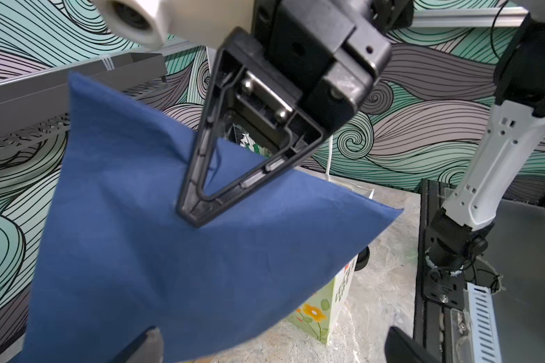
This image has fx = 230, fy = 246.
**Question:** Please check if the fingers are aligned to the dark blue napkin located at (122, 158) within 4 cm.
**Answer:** Nope

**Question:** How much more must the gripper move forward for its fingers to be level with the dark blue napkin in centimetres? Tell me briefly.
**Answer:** 5.4 cm ahead.

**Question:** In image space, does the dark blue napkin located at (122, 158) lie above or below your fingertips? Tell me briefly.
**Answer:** In the picture, the dark blue napkin located at (122, 158) is above the fingertips.

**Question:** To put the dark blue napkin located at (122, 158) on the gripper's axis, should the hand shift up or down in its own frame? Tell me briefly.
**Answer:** The gripper should go up.

